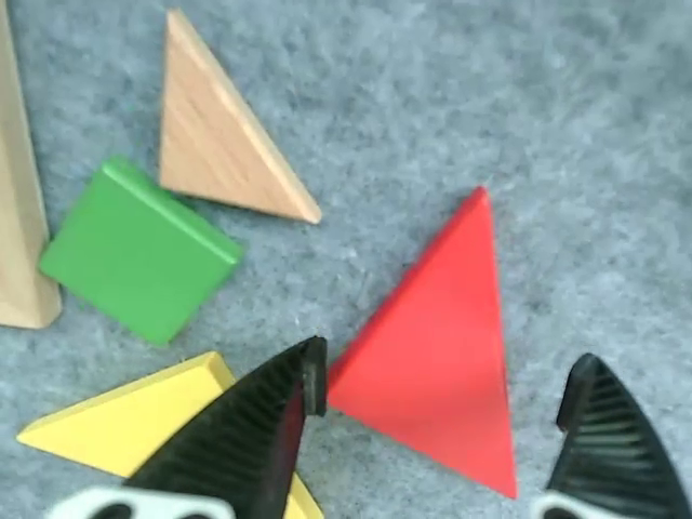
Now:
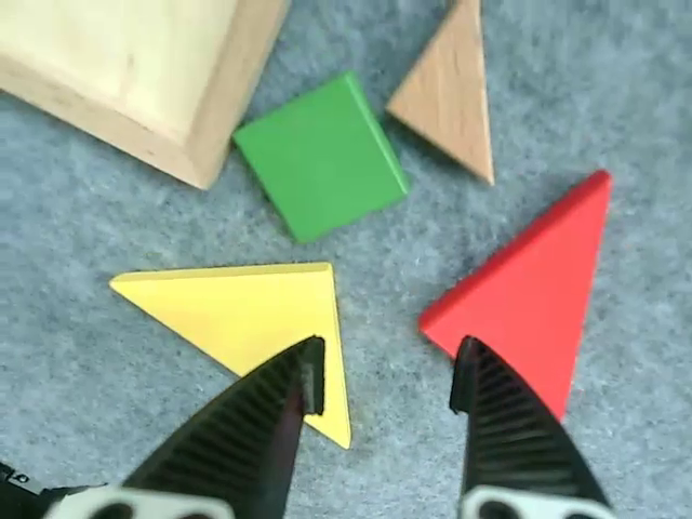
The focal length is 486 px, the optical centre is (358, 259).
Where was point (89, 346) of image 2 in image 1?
[48, 495]
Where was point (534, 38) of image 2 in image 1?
[288, 44]
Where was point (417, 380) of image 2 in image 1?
[368, 441]
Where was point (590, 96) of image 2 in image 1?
[385, 80]
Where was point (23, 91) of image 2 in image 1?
out of view
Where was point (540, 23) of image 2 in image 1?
[284, 25]
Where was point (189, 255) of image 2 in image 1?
[82, 385]
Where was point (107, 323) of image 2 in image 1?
[49, 470]
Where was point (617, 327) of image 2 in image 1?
[566, 319]
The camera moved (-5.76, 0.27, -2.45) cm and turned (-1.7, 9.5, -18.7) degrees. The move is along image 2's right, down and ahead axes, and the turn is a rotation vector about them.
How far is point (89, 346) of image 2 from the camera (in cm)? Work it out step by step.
Match in image 1: (48, 495)
Lens distortion: small
With the camera's turn undone = (48, 495) rotated by (1.7, -9.5, 18.7) degrees = (-144, 371)
Shift in x = -144 - 89 = -233 px
Pixels from centre = -144 - 358 = -502 px
Depth = (focal length × move right - pixels from centre × move ahead) / shift = (486 × (-5.76) - (-502) × (-2.45)) / (-233) = (-2799.36 - 1229.9) / (-233) = -4029.26 / (-233) = 17.3 cm
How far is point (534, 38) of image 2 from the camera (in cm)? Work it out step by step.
Match in image 1: (288, 44)
Lens distortion: small
With the camera's turn undone = (288, 44) rotated by (1.7, -9.5, 18.7) degrees = (282, -4)
Shift in x = 282 - 534 = -252 px
Pixels from centre = 282 - 358 = -76 px
Depth = (focal length × move right - pixels from centre × move ahead) / shift = (486 × (-5.76) - (-76) × (-2.45)) / (-252) = (-2799.36 - 186.2) / (-252) = -2985.56 / (-252) = 11.8 cm
